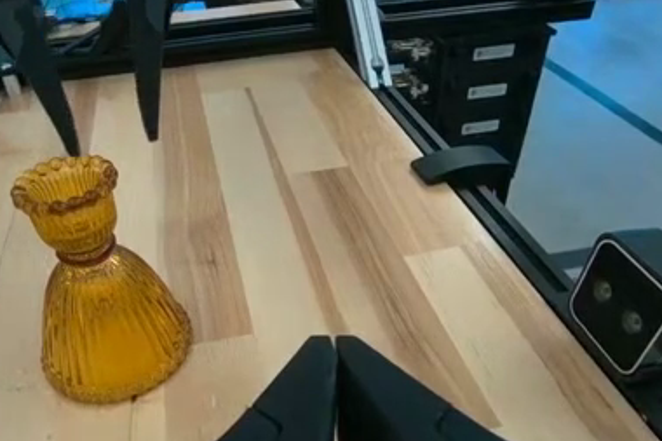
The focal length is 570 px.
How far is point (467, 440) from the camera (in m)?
0.066
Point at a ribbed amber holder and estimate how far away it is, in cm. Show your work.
Pixel: (115, 319)
Edge pixels: (82, 157), (125, 397)
Size in pixels = √((125 - 82)² + (397 - 157)²) = 244 px
True size ≈ 10.9 cm
Distance = focal length · true size / size in pixels = 570 · 10.9 / 244 = 25.5 cm
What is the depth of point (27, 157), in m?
0.464
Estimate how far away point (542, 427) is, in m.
0.239
